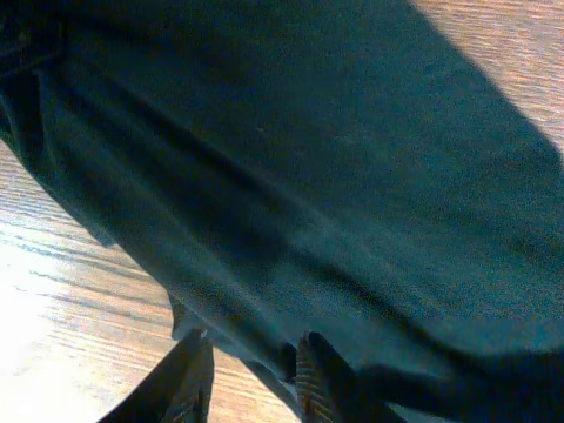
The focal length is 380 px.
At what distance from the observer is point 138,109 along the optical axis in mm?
146

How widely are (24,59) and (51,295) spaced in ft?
0.344

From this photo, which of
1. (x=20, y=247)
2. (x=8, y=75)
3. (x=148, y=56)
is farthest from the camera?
(x=20, y=247)

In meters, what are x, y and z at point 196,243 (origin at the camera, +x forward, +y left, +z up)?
(0.149, 0.034, -0.013)

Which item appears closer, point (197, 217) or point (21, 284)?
point (197, 217)

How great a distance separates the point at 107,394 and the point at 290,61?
0.170 metres

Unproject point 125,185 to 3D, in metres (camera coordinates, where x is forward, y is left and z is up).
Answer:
(0.150, 0.064, 0.011)

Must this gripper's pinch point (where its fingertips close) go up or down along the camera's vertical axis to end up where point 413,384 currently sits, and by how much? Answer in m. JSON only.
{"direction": "down", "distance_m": 0.032}

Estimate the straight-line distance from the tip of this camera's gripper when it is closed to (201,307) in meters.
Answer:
0.067

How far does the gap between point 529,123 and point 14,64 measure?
0.575ft

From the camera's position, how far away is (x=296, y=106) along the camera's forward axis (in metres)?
0.140

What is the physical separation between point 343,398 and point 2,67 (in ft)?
0.458

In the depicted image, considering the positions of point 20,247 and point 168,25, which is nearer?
point 168,25

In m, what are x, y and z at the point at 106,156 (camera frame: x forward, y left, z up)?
(0.149, 0.071, 0.022)

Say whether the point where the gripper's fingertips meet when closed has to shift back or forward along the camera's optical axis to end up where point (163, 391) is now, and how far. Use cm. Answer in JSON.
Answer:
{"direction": "back", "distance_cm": 3.3}

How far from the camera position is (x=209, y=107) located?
14.3cm

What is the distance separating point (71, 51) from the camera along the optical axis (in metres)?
0.144

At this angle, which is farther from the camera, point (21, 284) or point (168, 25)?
point (21, 284)

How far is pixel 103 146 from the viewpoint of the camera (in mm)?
148

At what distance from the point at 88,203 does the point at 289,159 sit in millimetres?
86

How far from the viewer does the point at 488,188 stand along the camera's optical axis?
137 millimetres

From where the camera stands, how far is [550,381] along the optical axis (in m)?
0.144

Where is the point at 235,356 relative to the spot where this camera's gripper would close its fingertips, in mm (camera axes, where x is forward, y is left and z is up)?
(65, 12, -27)

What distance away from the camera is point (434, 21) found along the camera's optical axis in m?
0.133

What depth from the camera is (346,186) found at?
0.143m

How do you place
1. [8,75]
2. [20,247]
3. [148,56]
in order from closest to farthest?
[8,75] < [148,56] < [20,247]
